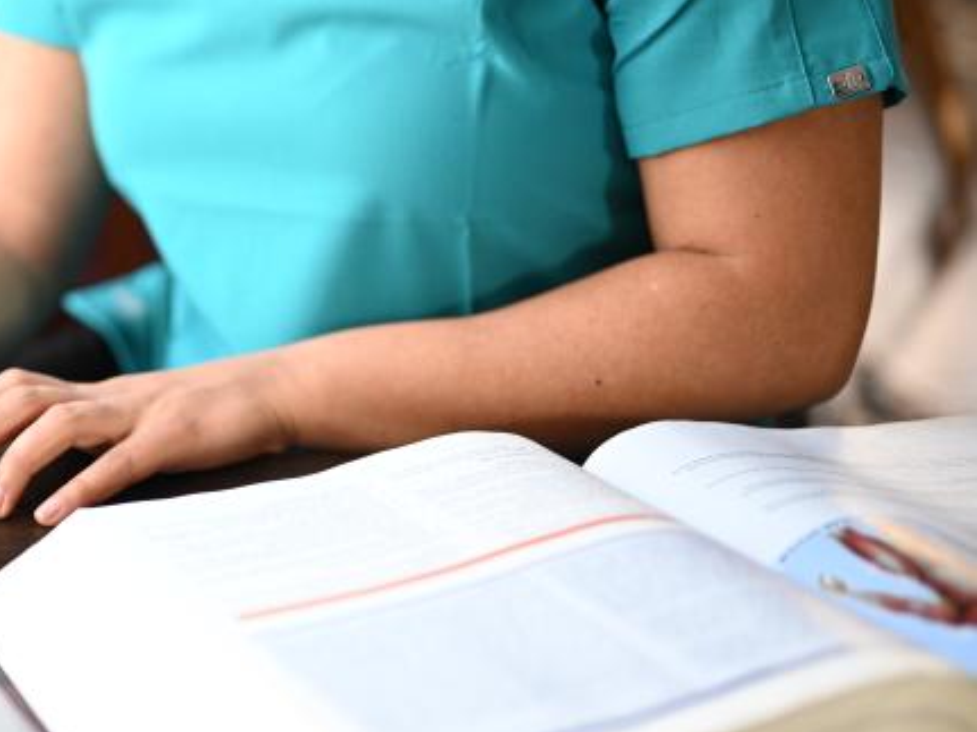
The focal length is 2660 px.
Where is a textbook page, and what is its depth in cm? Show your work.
Pixel: (372, 651)
Endpoints: (26, 699), (855, 624)
Size in pixels = √((855 - 26)² + (699 - 624)²) = 832 px
Actual size ≈ 25.6 cm
Distance = focal length × actual size / size in pixels = 2660 × 25.6 / 832 = 81.8 cm
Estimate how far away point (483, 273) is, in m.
1.235
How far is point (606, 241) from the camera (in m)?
1.231
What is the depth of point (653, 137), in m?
1.141
